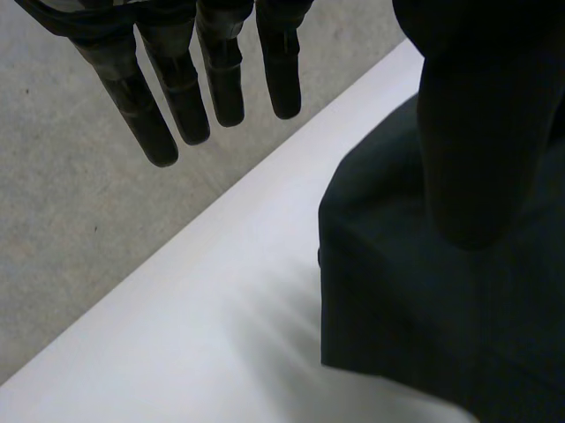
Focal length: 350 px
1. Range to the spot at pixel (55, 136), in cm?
53.7 cm
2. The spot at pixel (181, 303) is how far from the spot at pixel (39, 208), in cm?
29.2 cm
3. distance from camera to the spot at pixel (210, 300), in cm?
43.0 cm
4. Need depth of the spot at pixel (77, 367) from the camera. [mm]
467 mm
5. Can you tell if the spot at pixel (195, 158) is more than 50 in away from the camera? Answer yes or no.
no
